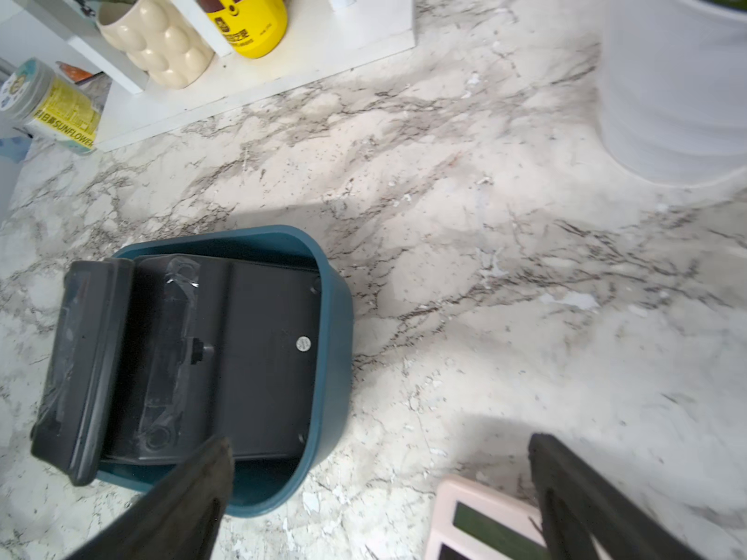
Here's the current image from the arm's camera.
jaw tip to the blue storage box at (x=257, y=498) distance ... 122 mm
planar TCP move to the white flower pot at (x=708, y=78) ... right: 129 mm; up: 98 mm
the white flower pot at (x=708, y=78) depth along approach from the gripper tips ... 80 mm
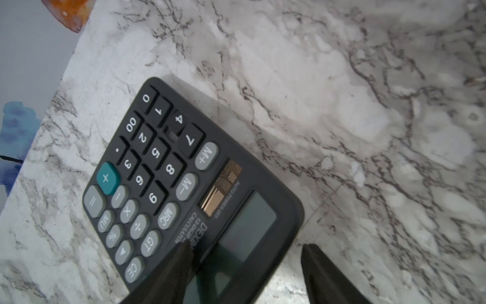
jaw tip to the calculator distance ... 52 mm
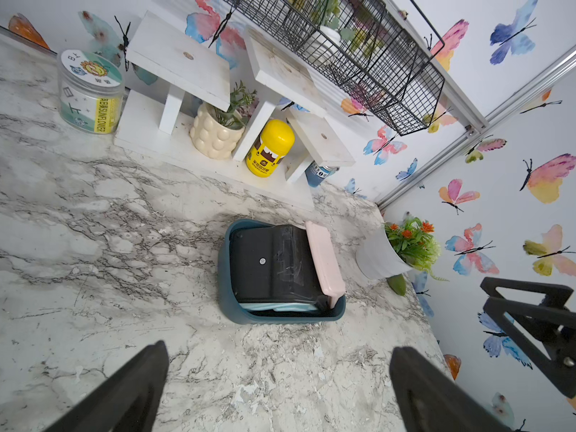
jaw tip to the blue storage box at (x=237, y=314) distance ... 263 mm
